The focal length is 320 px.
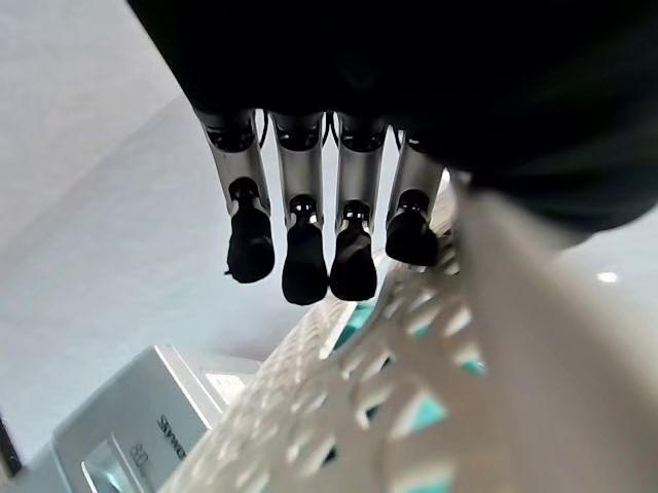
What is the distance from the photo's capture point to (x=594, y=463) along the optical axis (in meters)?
0.081

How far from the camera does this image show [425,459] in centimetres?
10.8

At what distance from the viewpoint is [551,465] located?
0.284 feet

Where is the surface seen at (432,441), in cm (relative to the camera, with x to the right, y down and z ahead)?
(3.3, 6.0, 11.0)

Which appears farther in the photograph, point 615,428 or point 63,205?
point 63,205

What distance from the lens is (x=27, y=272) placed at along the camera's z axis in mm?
916

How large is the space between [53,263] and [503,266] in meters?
1.190

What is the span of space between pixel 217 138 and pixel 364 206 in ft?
0.184

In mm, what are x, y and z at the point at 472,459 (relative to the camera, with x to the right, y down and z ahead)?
(43, 61, 100)

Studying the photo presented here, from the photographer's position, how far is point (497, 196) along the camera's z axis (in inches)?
2.96

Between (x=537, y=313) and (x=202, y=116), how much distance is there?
0.382 ft

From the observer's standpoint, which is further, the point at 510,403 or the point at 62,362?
the point at 62,362

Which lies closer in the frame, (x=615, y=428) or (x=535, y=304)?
(x=615, y=428)

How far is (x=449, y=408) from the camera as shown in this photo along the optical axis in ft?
0.371

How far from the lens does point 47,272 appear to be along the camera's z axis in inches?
35.85

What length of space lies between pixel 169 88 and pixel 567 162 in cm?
139.1

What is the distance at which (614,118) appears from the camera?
51 millimetres

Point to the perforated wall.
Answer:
(412, 391)
